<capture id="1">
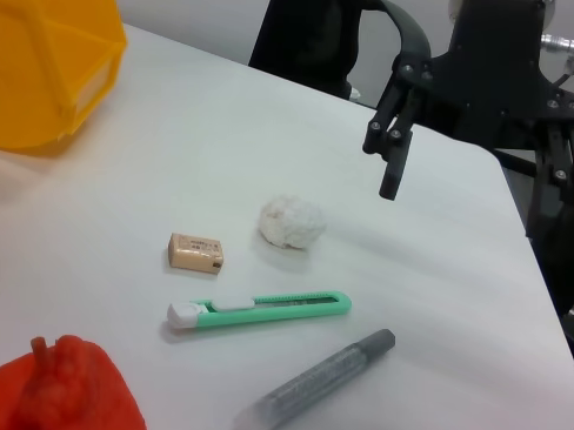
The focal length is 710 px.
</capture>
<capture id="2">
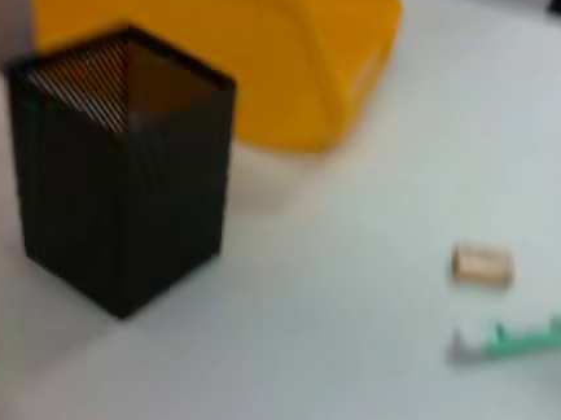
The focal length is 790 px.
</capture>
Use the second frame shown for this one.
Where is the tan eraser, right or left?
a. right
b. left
a

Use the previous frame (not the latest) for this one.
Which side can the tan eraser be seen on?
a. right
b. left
b

